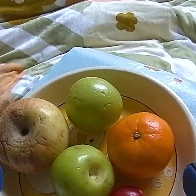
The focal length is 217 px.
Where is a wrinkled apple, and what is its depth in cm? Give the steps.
Position in the image: (30, 133)
Opposite edges: (25, 98), (37, 172)
Size in the image = sqrt((37 - 25)^2 + (172 - 98)^2) = 75 px
Physical size: about 6.7 cm
Distance from the camera = focal length * physical size / size in the image = 217 * 6.7 / 75 = 19.4 cm
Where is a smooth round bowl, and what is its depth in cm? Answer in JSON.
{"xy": [190, 145], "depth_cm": 17.2}
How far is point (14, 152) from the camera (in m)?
0.171
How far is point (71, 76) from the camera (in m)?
0.246
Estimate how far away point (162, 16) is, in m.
0.564
